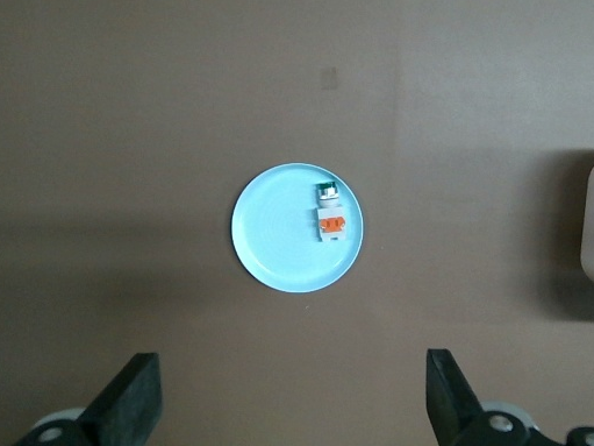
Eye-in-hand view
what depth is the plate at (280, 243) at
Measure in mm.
I'd say 647mm.

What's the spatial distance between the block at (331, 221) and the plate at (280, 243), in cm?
Roughly 8.5cm.

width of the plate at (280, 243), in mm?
Close to 187mm.

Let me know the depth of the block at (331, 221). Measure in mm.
I'd estimate 619mm.

